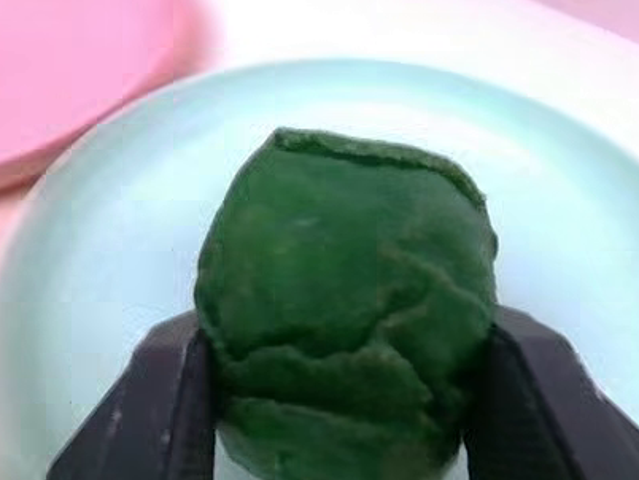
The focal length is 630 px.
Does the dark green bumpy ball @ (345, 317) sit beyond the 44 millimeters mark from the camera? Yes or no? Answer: yes
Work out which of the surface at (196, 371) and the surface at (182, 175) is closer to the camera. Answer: Pretty sure it's the surface at (196, 371).
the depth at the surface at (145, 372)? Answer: About 70 millimeters from the camera.
